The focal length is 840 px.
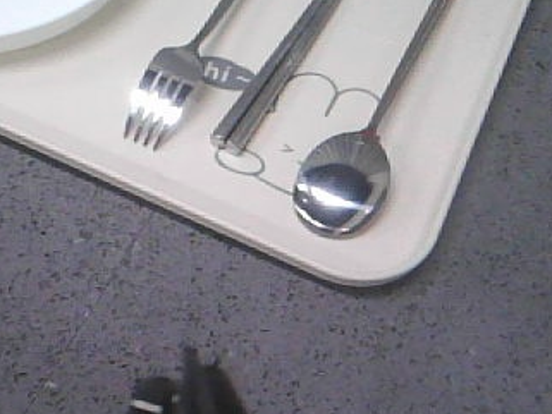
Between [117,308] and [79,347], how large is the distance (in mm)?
21

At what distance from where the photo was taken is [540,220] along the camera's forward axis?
36.5 centimetres

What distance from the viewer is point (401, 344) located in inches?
12.79

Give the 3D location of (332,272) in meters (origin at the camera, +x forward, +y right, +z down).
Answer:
(0.323, 0.021, 0.025)

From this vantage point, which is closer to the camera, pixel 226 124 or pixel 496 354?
pixel 496 354

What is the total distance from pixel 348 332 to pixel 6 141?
0.16 m

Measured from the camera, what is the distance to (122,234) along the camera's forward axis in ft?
1.09

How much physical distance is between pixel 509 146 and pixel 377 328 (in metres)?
0.11

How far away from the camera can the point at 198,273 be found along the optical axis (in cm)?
32.9

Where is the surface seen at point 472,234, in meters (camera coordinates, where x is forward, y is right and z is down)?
(0.357, 0.079, 0.011)

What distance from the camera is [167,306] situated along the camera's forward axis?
31.9 cm

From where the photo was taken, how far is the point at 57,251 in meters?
0.33

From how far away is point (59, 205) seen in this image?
1.104 feet

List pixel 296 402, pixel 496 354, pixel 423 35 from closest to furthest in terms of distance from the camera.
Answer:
pixel 296 402, pixel 496 354, pixel 423 35

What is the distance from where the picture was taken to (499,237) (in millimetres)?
358

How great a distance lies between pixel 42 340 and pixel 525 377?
177 mm

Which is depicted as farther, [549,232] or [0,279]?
[549,232]

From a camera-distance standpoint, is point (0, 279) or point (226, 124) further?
point (226, 124)

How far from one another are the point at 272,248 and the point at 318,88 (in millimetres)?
98

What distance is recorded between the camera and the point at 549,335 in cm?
33.5

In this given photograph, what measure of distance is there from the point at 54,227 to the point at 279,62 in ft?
0.43

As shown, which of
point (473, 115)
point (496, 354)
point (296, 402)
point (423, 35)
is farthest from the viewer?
point (423, 35)

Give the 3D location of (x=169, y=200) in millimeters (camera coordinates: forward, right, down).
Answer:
(331, -42, -3)
